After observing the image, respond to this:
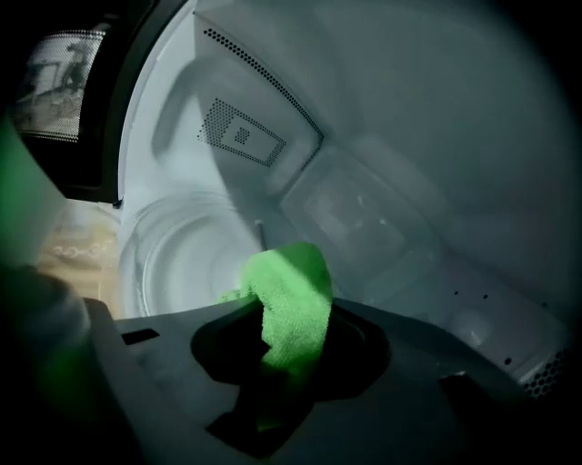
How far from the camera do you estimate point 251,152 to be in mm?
193

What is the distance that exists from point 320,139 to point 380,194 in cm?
14.2

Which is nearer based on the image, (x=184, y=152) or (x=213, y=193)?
(x=184, y=152)

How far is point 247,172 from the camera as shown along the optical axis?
0.214 meters

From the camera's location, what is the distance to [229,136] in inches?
6.03

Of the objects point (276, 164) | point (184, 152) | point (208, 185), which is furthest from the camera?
point (276, 164)

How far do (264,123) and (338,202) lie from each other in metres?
0.186

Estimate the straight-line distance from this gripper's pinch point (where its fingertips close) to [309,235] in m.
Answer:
0.189

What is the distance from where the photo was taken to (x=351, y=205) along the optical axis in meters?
0.240

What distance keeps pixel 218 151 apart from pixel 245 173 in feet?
0.197

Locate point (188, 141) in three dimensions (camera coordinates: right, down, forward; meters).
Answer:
(-0.120, -0.102, 0.122)

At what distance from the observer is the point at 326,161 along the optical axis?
24.8 centimetres

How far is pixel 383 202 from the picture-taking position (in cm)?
20.4

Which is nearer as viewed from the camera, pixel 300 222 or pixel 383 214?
pixel 383 214

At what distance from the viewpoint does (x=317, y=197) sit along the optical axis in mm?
276

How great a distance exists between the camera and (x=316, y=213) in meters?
0.281

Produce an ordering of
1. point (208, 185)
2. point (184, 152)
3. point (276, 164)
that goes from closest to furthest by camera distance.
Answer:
point (184, 152) < point (208, 185) < point (276, 164)

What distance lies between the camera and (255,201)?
250mm

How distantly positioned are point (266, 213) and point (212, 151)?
0.139 meters

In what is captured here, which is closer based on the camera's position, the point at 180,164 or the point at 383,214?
the point at 180,164

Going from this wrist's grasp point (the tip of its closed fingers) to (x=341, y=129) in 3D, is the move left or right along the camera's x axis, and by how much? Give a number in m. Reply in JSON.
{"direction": "right", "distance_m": 0.082}

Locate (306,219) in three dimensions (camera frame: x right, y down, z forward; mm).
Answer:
(32, -20, 292)

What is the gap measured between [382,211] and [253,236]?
0.215 m

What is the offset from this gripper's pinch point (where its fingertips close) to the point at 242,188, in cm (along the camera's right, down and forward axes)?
(-7.9, -12.3, 11.8)

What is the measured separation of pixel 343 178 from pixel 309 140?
0.092m

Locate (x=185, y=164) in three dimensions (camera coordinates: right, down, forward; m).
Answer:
(-0.133, -0.080, 0.137)
